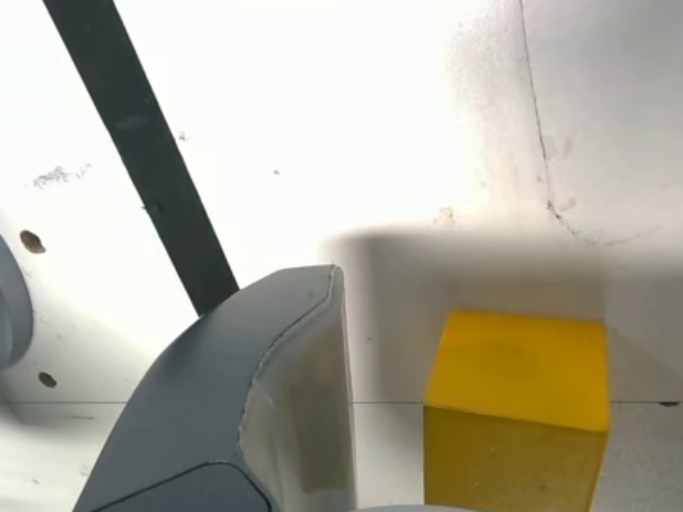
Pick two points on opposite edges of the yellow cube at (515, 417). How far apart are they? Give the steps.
Physical span: about 3.9 cm
Opposite edges: (425, 403), (607, 433)
Apparent span = sqrt((607 - 425)^2 + (433 - 403)^2) = 184 px
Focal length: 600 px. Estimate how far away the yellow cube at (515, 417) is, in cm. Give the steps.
Distance = focal length * physical span / apparent span = 600 * 3.9 / 184 = 12.7 cm
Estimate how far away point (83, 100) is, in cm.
16.2
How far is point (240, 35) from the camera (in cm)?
13.9
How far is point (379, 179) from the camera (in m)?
0.149
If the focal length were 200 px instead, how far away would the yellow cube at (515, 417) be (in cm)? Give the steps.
Distance = focal length * physical span / apparent span = 200 * 3.9 / 184 = 4.2 cm
